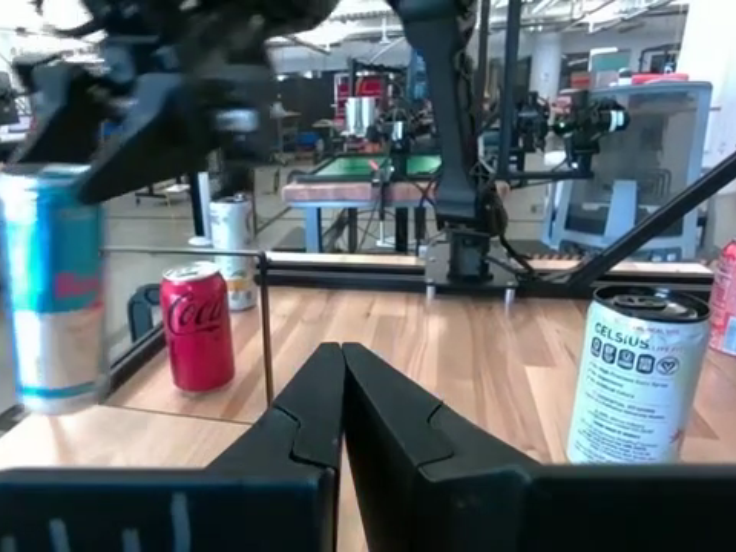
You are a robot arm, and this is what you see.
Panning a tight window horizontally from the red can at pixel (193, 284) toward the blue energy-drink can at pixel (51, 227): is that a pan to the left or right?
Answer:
left
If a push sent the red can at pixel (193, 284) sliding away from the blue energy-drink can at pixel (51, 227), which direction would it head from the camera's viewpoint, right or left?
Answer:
right
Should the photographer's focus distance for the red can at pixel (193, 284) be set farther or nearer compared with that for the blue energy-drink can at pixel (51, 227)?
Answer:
farther
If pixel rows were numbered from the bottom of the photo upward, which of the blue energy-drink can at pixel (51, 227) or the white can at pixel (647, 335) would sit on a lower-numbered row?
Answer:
the white can
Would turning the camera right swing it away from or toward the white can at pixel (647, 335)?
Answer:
toward
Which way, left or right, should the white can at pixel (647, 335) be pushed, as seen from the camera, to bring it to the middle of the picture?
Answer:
left
